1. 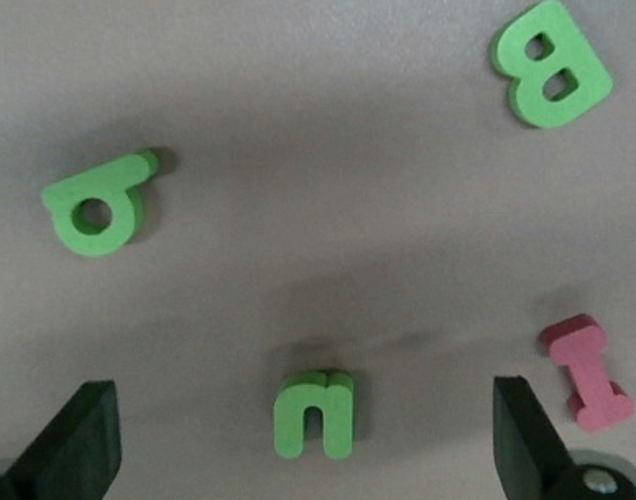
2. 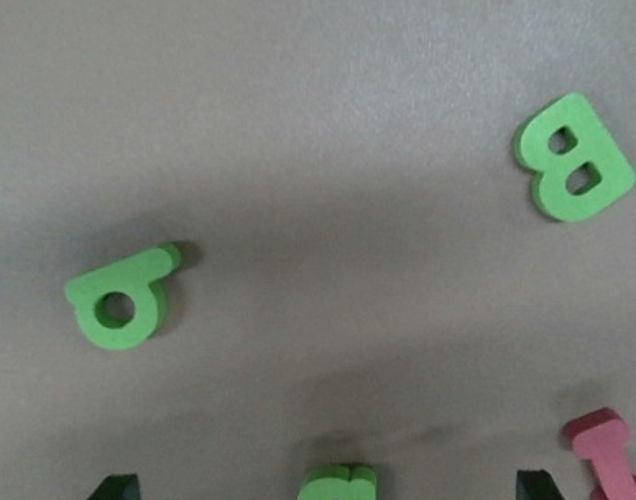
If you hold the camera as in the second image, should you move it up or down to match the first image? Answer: Down
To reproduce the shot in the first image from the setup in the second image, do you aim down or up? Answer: Down
